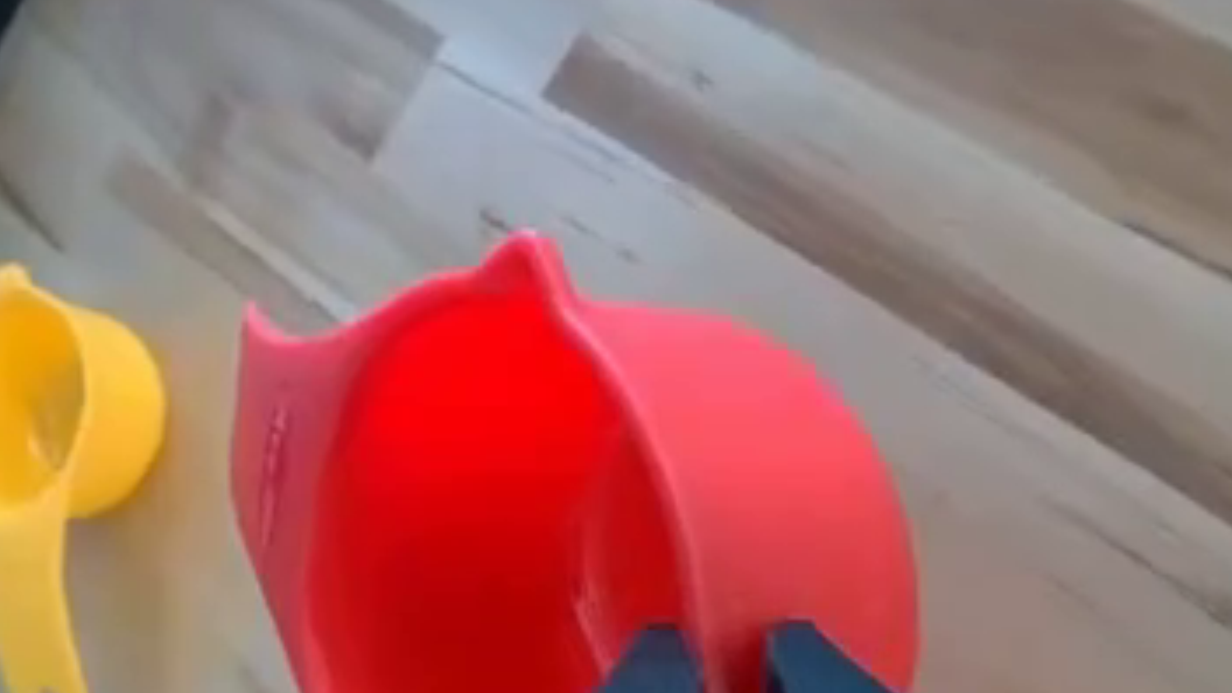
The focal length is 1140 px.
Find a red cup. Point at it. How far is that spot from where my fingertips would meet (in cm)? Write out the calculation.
Where the fingertips would meet: at (722, 674), depth ≈ 10.9 cm
Red cup: at (547, 470), depth ≈ 16.0 cm
Ahead = object depth − fingertip depth = 16.0 − 10.9 = 5.1 cm
Right of the fingertips ≈ -2.0 cm
Down from the fingertips ≈ -2.0 cm
Straight-line distance = √(ahead² + right² + down²) = √(5.1² + (-2.0)² + (-2.0)²) = 5.8 cm
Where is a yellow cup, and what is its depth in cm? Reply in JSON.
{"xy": [43, 390], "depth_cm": 36.3}
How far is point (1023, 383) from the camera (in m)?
0.263
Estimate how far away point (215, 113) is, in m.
0.374
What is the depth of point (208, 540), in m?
0.359
